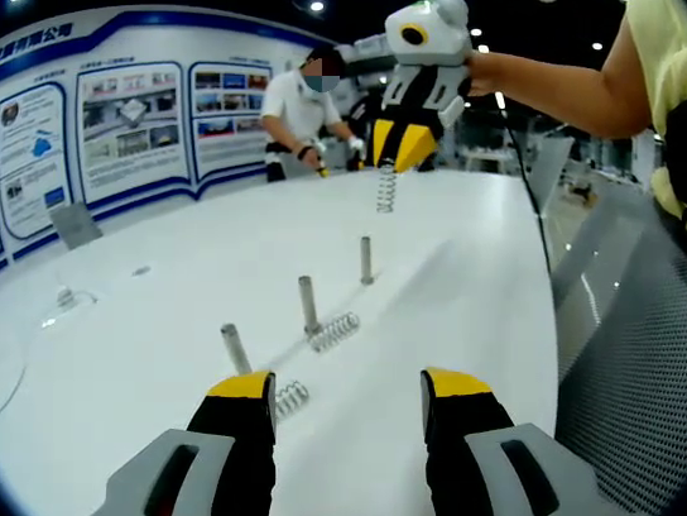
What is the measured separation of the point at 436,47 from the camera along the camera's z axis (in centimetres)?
18.1

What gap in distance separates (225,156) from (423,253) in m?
2.31

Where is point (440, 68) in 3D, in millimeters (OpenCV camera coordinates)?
(98, -188, 207)

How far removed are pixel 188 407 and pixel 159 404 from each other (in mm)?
31

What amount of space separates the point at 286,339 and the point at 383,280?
149 millimetres

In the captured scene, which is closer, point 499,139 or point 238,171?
point 238,171

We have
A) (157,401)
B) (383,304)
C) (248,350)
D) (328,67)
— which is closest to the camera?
(157,401)

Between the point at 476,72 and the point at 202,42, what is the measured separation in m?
2.54

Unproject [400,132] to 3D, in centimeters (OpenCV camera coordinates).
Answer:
(5.6, -12.0, 23.3)

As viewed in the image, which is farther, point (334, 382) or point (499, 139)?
point (499, 139)

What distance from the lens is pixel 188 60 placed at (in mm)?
1510

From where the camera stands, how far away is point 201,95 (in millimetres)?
1749

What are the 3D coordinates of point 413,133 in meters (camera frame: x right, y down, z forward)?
(0.062, -0.109, 0.212)

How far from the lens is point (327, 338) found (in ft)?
0.80

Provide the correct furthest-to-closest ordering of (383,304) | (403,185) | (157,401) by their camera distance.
(403,185) → (383,304) → (157,401)

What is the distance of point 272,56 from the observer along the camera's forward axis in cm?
215.8

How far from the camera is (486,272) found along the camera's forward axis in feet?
1.09

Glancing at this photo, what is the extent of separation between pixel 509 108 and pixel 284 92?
429.8 cm

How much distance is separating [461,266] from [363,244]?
0.16m

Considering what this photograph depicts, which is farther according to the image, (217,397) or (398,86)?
(398,86)

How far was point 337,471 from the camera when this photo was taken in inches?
4.92

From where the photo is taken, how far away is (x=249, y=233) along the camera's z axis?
54.6cm

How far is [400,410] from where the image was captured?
0.17 meters
